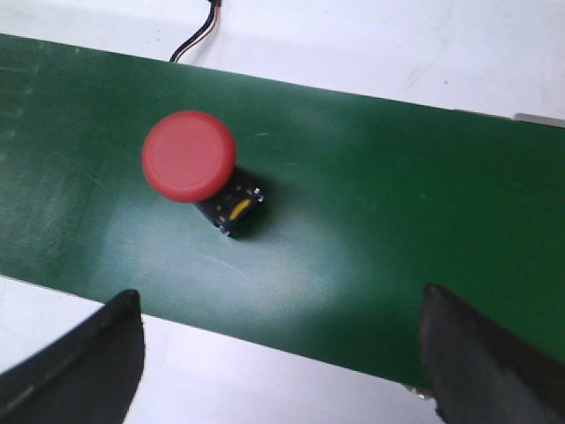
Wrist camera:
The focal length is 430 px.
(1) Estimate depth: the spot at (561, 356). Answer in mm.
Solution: about 210 mm
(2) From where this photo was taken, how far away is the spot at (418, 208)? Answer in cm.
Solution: about 23.3 cm
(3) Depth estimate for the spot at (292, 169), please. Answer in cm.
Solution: about 24.4 cm
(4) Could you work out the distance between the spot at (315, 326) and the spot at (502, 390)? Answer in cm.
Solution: about 15.1 cm
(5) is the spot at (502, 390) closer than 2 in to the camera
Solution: no
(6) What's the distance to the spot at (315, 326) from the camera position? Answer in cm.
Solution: about 22.3 cm
